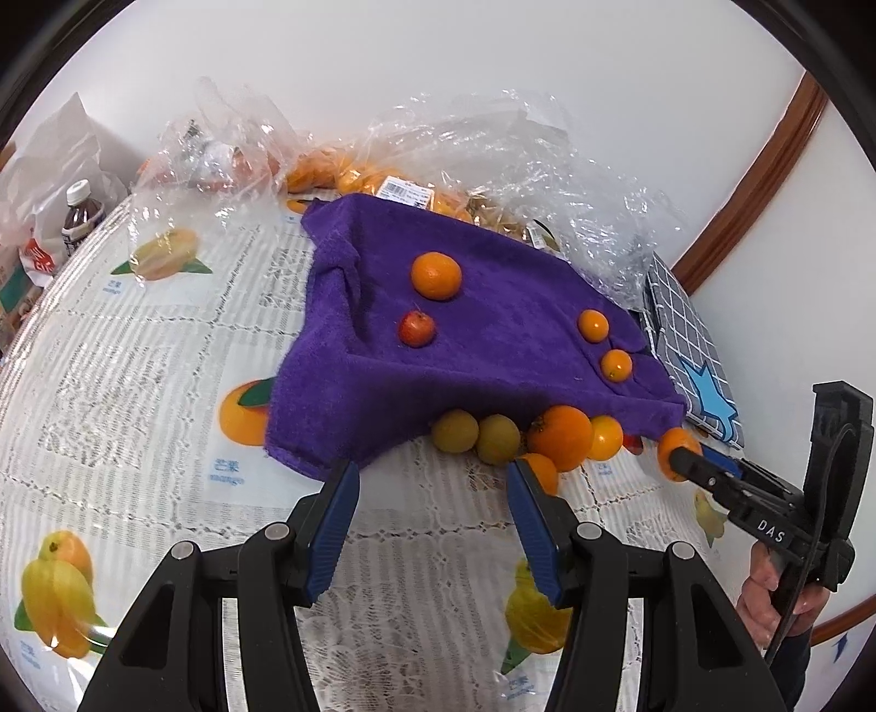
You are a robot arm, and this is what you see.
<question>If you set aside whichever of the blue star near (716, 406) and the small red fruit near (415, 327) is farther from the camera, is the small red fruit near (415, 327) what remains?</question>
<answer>Yes</answer>
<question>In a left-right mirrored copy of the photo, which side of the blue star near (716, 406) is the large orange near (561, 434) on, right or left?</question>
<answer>Right</answer>
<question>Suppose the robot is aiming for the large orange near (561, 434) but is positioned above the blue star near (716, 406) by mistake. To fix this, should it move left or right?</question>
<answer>Left</answer>
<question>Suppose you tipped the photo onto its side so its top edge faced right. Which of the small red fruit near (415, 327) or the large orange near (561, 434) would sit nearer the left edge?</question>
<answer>The large orange</answer>
